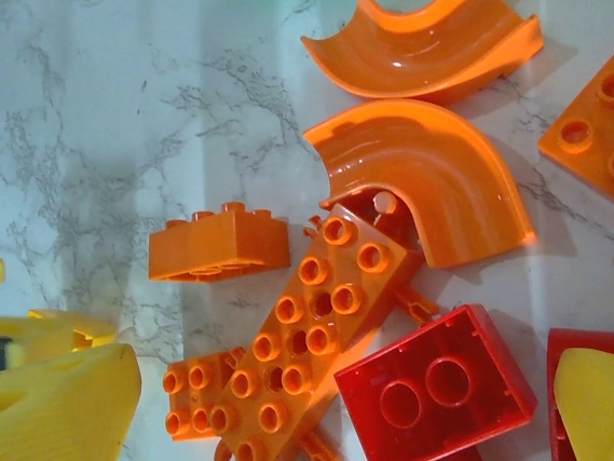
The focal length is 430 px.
Prompt: Fingertip proximity: the red lego at pixel 437,380 or the orange brick at pixel 221,243?
Response: the red lego

Prompt: Operator question: is the long orange plate at pixel 308,342 to the gripper's left in this view?
Response: yes

Prompt: How far must I push the gripper forward so the fingertips line up with the long orange plate at pixel 308,342?
Response: 37 mm

